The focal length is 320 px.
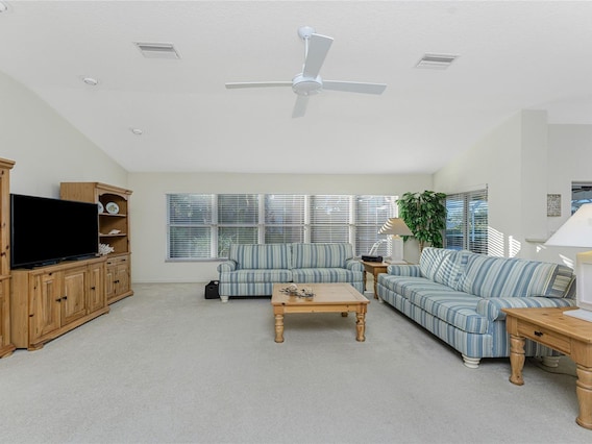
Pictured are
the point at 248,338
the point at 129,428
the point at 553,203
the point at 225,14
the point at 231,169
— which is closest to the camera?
the point at 129,428

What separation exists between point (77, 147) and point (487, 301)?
5.79m

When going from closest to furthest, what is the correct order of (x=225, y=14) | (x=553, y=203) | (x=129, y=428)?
(x=129, y=428) → (x=225, y=14) → (x=553, y=203)

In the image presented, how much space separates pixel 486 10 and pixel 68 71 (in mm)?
4063

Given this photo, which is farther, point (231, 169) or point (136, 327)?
point (231, 169)

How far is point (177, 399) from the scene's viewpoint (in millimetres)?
2223

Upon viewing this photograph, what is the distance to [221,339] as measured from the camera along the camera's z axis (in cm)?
338

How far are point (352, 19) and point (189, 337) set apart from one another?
342 centimetres

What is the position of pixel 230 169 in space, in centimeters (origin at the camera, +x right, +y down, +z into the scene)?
(-133, -107, 643)

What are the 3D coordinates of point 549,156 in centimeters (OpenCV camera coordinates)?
(384, -99, 486)

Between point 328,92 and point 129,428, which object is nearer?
point 129,428

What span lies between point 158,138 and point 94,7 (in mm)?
2777

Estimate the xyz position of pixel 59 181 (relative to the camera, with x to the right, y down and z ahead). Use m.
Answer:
(-3.41, -0.58, 4.53)

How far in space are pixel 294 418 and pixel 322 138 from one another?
13.8ft

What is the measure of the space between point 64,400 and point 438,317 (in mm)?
3200

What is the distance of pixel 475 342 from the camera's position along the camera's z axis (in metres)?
2.70

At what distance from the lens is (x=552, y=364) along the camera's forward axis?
8.96 feet

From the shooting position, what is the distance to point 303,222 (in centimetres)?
686

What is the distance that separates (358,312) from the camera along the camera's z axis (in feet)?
11.1

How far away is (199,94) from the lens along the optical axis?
4034mm

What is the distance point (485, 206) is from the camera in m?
5.28

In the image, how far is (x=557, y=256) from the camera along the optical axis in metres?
4.49

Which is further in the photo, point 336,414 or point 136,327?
point 136,327
